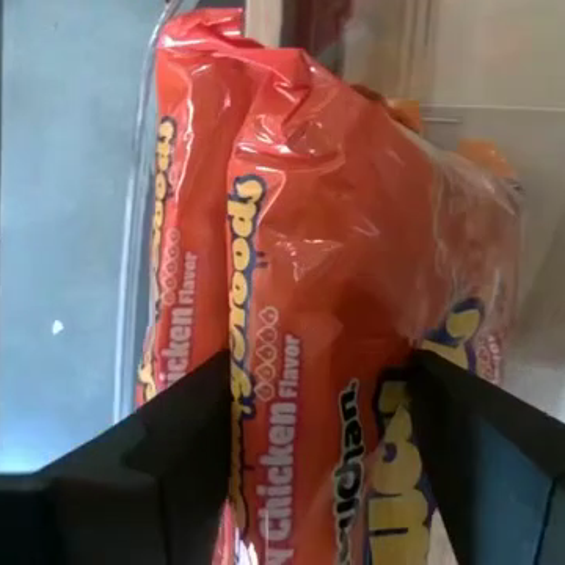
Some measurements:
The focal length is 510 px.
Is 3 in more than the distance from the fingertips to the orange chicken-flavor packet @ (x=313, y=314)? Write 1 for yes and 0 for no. 1
